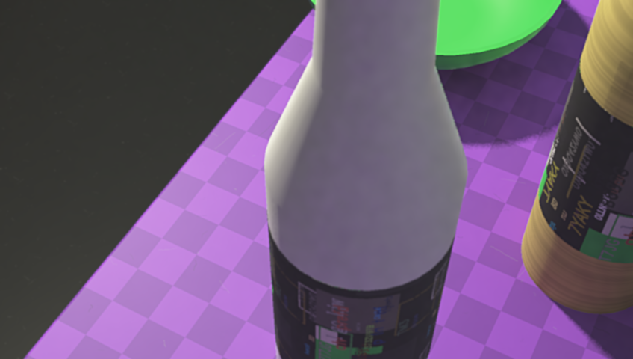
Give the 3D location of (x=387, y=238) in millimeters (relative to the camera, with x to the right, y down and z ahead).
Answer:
(19, 16, 238)

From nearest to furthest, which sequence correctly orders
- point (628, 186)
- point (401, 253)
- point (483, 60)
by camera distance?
point (401, 253)
point (628, 186)
point (483, 60)

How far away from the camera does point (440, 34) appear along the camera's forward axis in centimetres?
49.4

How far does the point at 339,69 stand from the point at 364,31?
0.015m

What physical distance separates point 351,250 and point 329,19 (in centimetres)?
6.8

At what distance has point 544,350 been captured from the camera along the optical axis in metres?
0.373

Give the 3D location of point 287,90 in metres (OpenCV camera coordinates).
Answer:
(-0.016, -0.048, 0.471)

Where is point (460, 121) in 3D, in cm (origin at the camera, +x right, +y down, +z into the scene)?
(7.6, -3.0, 45.7)

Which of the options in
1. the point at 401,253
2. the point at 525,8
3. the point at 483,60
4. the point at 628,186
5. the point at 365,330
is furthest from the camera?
the point at 525,8

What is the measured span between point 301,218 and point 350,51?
2.18 inches

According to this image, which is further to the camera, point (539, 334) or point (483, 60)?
point (483, 60)

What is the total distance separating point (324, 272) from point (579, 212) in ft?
0.443

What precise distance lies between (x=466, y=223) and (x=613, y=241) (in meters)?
0.085

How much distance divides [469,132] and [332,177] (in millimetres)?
235

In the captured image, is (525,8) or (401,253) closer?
(401,253)

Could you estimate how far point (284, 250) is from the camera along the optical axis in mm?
263

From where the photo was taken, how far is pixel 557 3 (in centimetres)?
46.0

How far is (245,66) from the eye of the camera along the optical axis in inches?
72.69

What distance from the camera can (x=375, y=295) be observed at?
259 millimetres

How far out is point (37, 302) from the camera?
4.853ft

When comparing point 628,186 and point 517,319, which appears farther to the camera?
point 517,319

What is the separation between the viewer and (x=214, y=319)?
0.381 metres

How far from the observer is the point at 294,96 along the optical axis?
0.239 metres
